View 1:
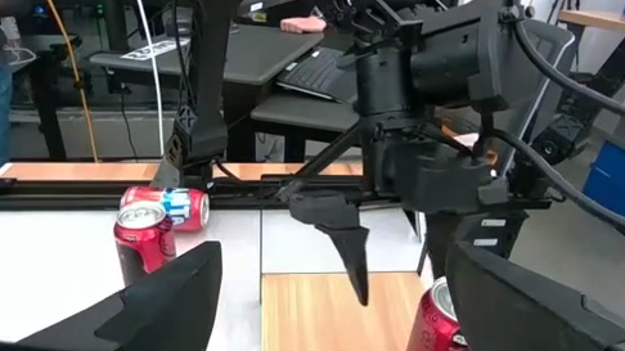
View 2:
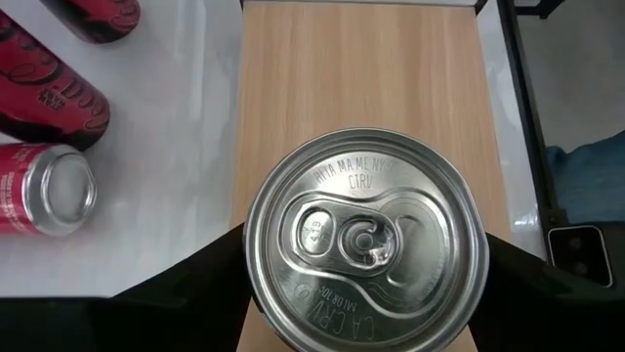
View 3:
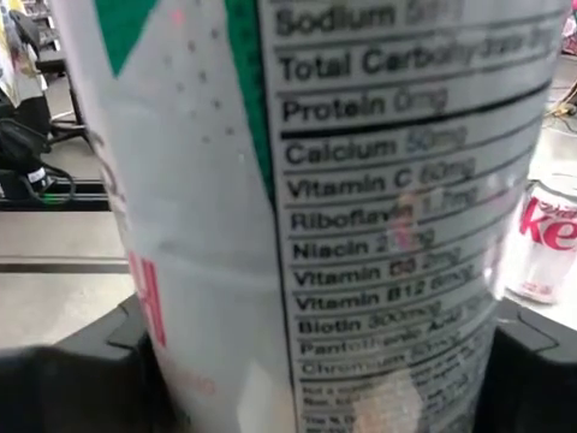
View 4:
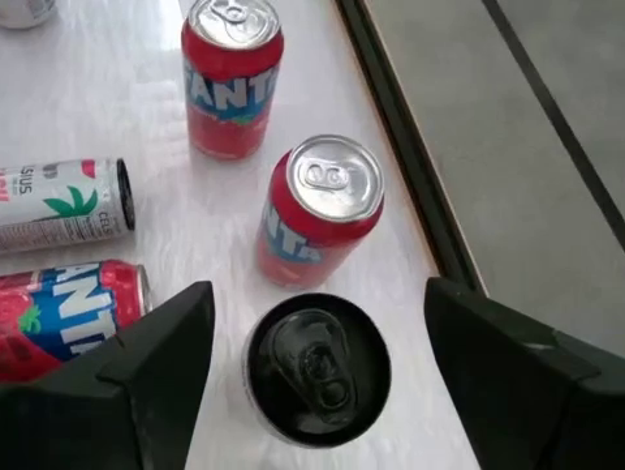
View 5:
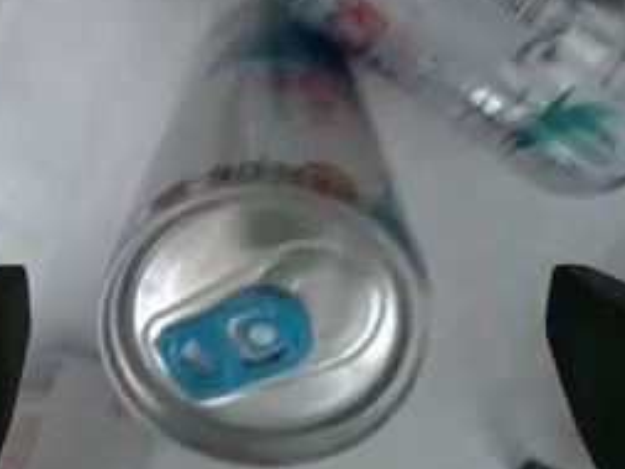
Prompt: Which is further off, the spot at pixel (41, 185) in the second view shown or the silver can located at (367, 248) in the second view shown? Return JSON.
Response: {"result": "spot at pixel (41, 185) in the second view shown"}

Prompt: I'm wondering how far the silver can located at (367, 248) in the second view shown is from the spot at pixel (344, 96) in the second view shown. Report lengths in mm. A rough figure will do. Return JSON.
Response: {"result_mm": 184}

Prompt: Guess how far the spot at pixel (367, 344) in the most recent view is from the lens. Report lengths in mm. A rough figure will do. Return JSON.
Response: {"result_mm": 136}

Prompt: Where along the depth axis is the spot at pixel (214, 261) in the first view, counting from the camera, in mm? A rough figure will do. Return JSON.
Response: {"result_mm": 95}

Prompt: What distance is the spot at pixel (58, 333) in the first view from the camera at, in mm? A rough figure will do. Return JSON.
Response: {"result_mm": 58}

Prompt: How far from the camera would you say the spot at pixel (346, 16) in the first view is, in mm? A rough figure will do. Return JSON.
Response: {"result_mm": 340}

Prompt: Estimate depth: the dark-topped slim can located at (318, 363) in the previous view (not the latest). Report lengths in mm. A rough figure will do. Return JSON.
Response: {"result_mm": 162}

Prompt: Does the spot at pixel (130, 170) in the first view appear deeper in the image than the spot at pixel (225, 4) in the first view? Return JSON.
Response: {"result": true}

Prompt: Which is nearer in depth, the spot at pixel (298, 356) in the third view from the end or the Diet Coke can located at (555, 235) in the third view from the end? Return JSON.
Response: {"result": "spot at pixel (298, 356) in the third view from the end"}

